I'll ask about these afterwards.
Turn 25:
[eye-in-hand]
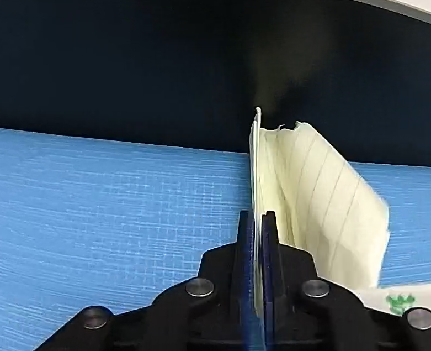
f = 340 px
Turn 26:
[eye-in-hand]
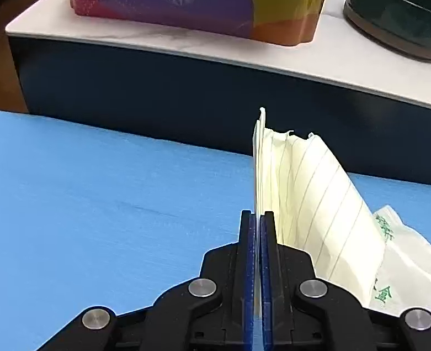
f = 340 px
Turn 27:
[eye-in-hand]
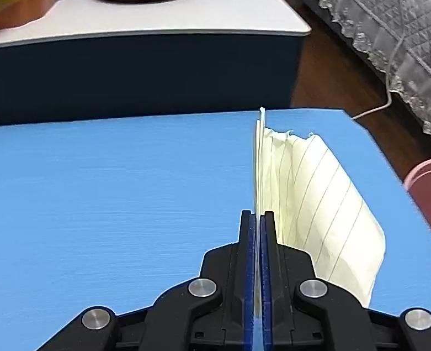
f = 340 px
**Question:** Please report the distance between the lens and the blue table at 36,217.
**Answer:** roughly 264 millimetres

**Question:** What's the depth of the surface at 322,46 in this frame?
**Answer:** roughly 1263 millimetres

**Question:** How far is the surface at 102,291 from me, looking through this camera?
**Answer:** roughly 228 millimetres

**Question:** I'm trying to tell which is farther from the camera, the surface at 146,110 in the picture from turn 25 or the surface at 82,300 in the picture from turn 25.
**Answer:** the surface at 146,110 in the picture from turn 25

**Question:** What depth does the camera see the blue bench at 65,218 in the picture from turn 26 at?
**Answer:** roughly 267 millimetres

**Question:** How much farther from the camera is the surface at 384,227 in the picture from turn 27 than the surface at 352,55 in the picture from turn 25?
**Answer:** 146 millimetres

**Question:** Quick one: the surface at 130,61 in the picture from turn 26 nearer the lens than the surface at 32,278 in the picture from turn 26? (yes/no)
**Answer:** no

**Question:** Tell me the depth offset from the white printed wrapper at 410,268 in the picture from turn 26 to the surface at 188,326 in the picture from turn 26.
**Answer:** roughly -139 millimetres

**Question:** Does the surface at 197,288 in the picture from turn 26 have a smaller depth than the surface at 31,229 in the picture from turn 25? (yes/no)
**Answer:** yes

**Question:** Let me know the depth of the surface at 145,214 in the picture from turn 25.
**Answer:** roughly 156 millimetres

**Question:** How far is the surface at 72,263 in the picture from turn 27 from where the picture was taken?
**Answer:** roughly 240 millimetres

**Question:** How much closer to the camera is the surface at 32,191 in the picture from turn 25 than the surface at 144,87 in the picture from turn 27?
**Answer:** 184 millimetres

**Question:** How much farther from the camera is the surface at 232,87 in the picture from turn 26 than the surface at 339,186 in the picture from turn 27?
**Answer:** 142 millimetres

